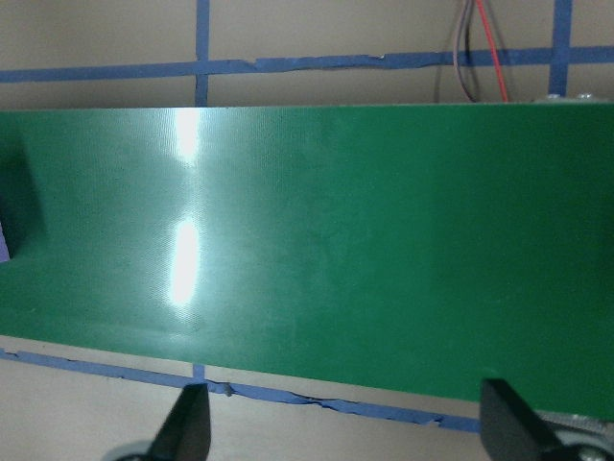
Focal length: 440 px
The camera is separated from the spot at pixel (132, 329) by 272 mm.
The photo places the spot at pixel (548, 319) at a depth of 217 mm.
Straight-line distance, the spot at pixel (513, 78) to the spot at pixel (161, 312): 258 mm.
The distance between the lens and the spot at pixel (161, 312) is 267 mm.
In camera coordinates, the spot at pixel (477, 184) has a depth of 219 mm.
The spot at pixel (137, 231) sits 266 mm from the camera.
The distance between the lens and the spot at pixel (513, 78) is 274 mm.
